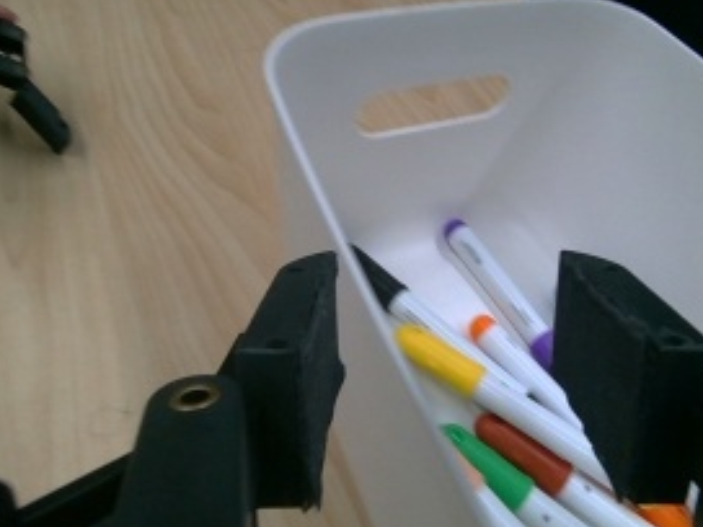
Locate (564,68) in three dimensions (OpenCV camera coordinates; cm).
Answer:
(10.6, -9.7, 26.9)

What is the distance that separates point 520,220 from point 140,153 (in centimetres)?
24.4

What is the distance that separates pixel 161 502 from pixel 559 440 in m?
0.23

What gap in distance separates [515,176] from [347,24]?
149 mm

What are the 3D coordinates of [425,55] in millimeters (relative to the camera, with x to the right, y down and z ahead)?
(32, -90, 240)

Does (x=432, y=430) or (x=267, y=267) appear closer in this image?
(x=432, y=430)

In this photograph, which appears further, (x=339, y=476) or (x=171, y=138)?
(x=171, y=138)

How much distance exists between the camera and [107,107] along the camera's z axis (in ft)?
1.29

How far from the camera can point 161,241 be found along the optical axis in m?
0.33

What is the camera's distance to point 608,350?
3.08 inches

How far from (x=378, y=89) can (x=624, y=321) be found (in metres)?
0.19

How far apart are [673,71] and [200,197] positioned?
10.41 inches

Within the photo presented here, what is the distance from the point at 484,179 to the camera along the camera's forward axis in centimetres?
32.1

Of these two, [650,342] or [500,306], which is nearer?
[650,342]

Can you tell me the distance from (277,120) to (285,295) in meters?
0.11

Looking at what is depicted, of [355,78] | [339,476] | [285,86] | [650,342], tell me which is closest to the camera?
[650,342]

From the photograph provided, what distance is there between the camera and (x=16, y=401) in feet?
0.88

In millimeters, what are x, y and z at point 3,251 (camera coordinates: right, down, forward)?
(-185, -6, 316)

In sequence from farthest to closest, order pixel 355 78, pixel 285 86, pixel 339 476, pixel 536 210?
pixel 536 210 > pixel 339 476 > pixel 355 78 > pixel 285 86

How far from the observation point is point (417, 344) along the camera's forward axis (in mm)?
272

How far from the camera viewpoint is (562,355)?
0.10 metres

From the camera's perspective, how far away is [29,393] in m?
0.27

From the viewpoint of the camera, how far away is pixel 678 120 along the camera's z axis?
23.8 centimetres
